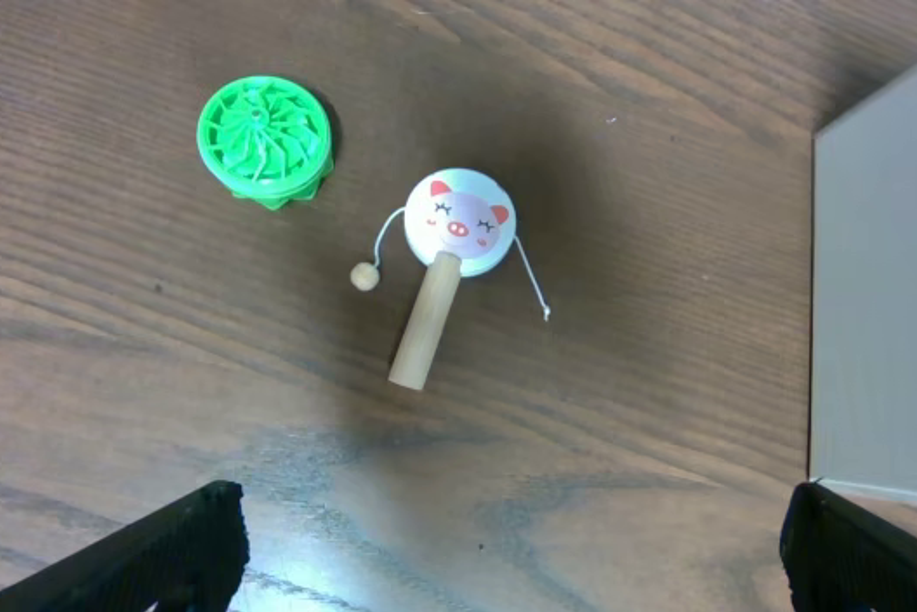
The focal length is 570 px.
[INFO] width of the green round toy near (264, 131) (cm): 5.1
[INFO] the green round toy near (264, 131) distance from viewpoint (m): 0.226
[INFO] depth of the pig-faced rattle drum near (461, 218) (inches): 9.9
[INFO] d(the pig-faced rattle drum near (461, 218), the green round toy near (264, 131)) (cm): 8.7
